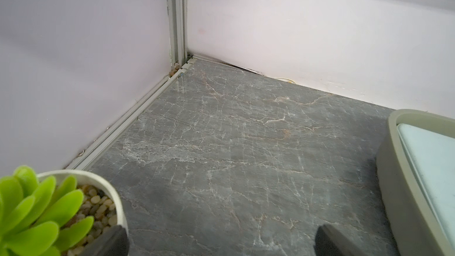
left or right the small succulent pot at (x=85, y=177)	left
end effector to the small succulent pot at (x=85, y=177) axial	1.6 in
